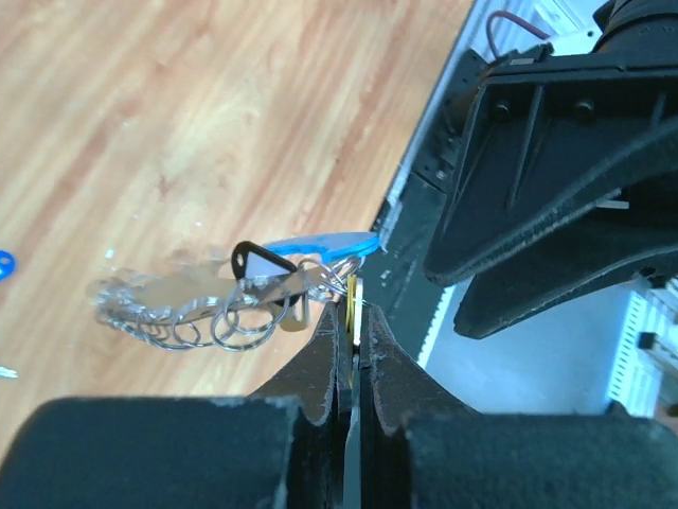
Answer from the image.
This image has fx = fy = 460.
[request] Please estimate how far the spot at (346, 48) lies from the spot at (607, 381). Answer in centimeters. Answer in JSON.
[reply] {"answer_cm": 60.8}
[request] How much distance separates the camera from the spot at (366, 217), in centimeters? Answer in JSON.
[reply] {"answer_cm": 51.5}
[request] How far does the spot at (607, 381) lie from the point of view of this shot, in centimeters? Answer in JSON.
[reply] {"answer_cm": 67.7}
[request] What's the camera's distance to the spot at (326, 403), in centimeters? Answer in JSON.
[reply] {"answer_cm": 7.2}
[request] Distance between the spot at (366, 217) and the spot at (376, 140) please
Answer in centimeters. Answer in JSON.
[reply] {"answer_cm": 9.3}
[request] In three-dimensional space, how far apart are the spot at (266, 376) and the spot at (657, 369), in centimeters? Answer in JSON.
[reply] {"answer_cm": 67.0}
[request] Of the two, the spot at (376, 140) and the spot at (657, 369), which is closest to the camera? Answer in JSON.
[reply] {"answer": "spot at (376, 140)"}
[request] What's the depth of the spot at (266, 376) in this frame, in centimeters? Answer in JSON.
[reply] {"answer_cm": 44.9}
